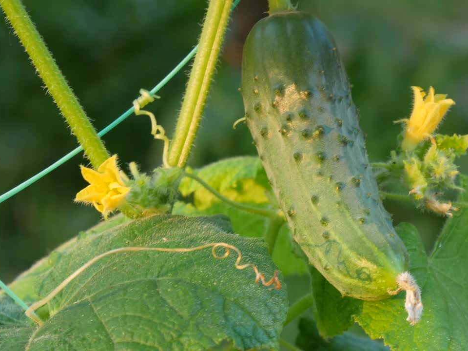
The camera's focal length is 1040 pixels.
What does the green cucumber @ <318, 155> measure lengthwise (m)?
Roughly 0.096 m
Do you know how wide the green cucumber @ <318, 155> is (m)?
Roughly 0.033 m
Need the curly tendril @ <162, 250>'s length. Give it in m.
Roughly 0.077 m
